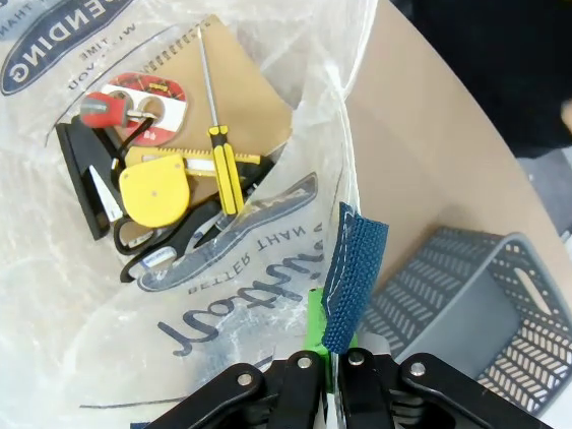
What's the z-distance of the point at [564, 191] from the camera? Round it. Answer: about 51 inches
is the camera less than 8 inches away from the point at [519, 166]
Reply YES or NO. Answer: NO
The point at [489, 402] vs the point at [76, 227]: is the first one farther from the camera? Reply YES or NO. Answer: NO
Taking 30 inches as the threshold, is the point at [192, 47] beyond it from the camera? Reply YES or NO. Answer: NO
Depth estimate for the point at [512, 213], please. Round it. Answer: about 16 inches
The point at [30, 0] — depth? Round it. Answer: about 13 inches
how far is it the point at [192, 47] to the point at [489, 402]
Round it. Answer: about 14 inches
